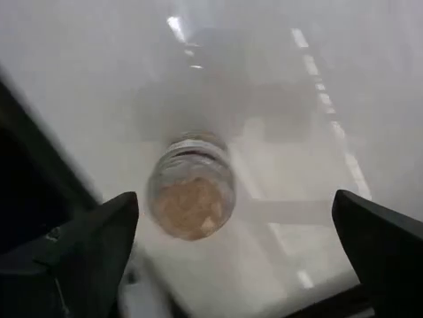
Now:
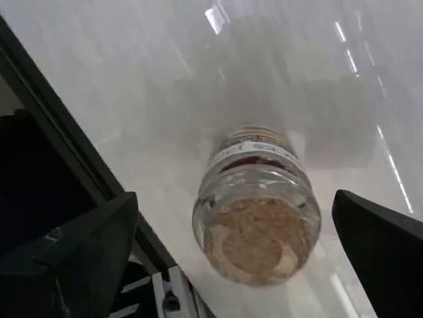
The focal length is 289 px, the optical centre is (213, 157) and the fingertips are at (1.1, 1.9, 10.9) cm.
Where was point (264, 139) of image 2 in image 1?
[202, 138]
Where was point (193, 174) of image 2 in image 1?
[148, 159]
